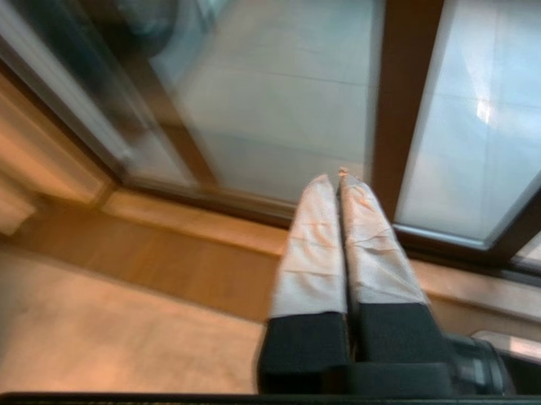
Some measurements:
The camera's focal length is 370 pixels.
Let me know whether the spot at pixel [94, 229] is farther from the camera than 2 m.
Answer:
no
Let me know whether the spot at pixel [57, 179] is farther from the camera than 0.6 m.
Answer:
yes
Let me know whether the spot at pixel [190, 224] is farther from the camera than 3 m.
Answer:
no
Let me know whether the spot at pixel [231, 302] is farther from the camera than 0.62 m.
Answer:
yes
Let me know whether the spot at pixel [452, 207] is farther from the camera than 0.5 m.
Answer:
yes
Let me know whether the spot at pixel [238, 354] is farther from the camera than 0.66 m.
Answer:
yes
